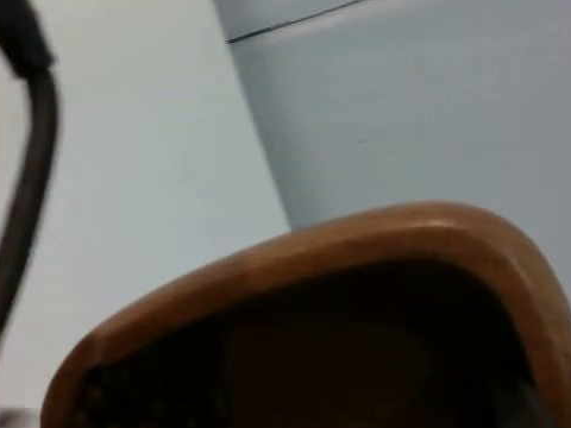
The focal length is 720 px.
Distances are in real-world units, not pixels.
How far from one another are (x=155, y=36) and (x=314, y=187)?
7.84 inches

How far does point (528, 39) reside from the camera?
0.52 m

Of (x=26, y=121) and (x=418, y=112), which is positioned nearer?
(x=26, y=121)

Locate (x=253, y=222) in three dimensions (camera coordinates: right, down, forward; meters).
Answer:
(-0.027, 0.008, 0.618)

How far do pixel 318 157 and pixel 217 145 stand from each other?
3.87 inches

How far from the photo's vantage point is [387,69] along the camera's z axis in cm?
57.4

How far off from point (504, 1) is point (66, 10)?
11.77 inches

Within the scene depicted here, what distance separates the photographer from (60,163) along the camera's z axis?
0.44m

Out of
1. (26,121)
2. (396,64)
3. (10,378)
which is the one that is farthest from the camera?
(396,64)

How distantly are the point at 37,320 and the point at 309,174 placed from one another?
30.3 cm

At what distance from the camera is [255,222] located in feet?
2.03

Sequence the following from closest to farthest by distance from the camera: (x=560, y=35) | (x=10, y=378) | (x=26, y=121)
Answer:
(x=10, y=378) < (x=26, y=121) < (x=560, y=35)

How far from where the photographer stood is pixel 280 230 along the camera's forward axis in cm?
65.3

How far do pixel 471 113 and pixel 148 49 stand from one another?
9.77 inches

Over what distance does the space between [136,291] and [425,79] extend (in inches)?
10.74

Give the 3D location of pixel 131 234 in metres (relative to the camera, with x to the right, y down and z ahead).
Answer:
(-0.104, 0.014, 0.487)

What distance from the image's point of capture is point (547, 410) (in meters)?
0.10

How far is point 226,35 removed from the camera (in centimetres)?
62.3

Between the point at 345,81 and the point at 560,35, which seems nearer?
the point at 560,35

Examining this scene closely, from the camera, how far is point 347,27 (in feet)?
1.88

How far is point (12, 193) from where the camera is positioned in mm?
409

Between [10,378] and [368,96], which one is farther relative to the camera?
[368,96]

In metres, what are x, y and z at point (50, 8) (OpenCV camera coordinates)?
(-0.146, -0.128, 0.452)
